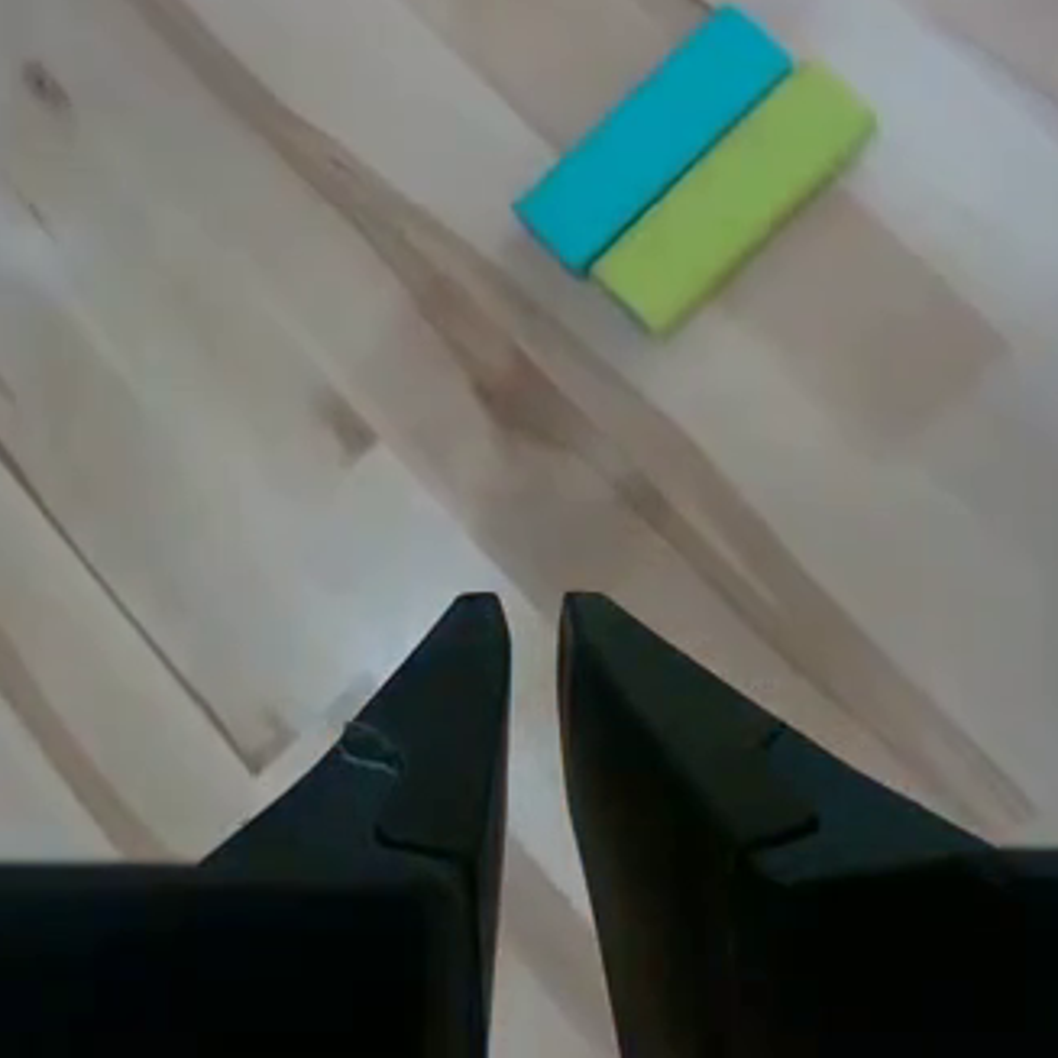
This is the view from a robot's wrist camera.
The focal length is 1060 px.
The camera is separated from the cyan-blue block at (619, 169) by 26.8 cm.
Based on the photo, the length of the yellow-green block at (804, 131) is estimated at 7.6 cm.
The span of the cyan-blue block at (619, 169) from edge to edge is 2.4 cm.
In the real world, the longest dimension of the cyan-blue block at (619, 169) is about 7.6 cm.
